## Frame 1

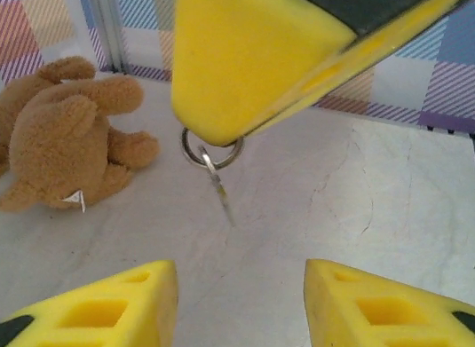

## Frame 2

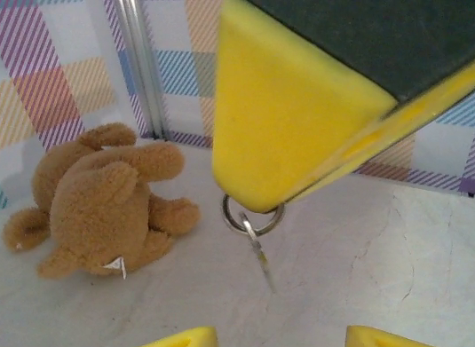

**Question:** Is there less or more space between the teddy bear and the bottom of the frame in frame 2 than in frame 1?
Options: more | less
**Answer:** less

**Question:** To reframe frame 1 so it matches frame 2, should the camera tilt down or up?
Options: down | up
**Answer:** up

